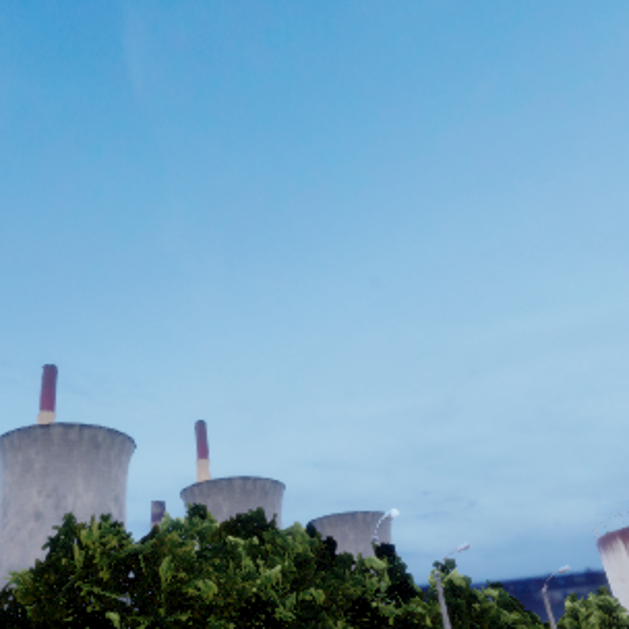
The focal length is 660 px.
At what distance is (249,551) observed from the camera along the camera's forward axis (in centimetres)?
1818

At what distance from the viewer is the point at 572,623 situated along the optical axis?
81.9m

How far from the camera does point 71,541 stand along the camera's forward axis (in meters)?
15.5

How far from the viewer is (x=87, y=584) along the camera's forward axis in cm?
1444

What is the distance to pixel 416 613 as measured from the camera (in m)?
24.5

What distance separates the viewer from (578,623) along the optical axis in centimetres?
8205

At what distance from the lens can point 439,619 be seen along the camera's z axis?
1835 inches

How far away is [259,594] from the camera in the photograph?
16303mm
